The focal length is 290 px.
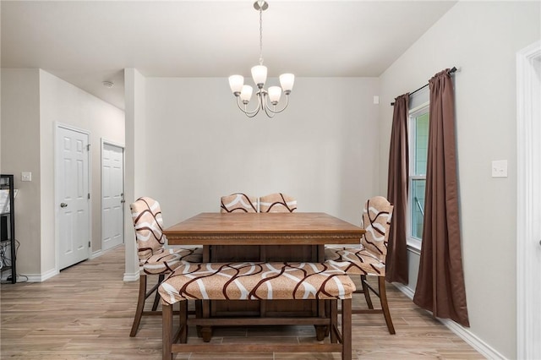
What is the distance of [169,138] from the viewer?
389 centimetres

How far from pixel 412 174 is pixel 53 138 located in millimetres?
4359

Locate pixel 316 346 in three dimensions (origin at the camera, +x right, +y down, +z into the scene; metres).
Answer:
(0.27, 0.97, 1.68)

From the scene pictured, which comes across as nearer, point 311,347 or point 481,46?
point 311,347

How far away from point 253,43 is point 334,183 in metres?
2.01

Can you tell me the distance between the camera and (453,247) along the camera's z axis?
2.18 metres

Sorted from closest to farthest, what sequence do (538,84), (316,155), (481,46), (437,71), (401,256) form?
(538,84)
(481,46)
(437,71)
(401,256)
(316,155)

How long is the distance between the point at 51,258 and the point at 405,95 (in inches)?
182

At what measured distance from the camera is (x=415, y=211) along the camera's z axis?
319 centimetres

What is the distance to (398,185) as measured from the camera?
10.2ft

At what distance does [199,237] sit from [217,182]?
7.11 ft

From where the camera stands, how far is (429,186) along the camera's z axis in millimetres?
2443

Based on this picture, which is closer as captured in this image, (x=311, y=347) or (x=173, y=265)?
(x=311, y=347)

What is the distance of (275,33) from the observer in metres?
2.71

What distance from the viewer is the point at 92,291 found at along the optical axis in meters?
3.13

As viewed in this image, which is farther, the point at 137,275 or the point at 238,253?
the point at 137,275

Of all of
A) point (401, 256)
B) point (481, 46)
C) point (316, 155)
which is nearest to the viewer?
point (481, 46)

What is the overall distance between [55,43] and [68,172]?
1778mm

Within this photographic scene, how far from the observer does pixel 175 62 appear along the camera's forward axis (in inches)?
133

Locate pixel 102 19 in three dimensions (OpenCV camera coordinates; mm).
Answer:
(-1441, -1382, 2480)

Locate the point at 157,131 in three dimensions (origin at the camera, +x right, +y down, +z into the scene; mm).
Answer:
(-1518, -654, 3887)

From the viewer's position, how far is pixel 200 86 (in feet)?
12.7

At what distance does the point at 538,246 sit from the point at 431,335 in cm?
104
